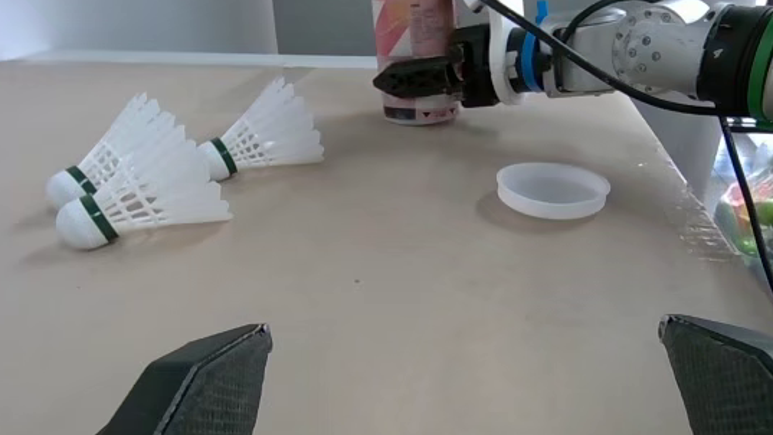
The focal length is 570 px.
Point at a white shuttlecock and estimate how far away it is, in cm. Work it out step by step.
Location: (140, 126)
Endpoints: (55, 206), (158, 106)
Size in the image = √((158 − 55)² + (206 − 106)²) = 144 px
Real size ≈ 8.2 cm
Depth = focal length × real size / size in the image = 570 × 8.2 / 144 = 32.5 cm
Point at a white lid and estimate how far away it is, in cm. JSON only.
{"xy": [540, 190], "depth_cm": 35.1}
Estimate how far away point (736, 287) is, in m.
0.262
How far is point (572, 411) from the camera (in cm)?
19.1
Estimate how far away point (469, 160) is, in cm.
40.6
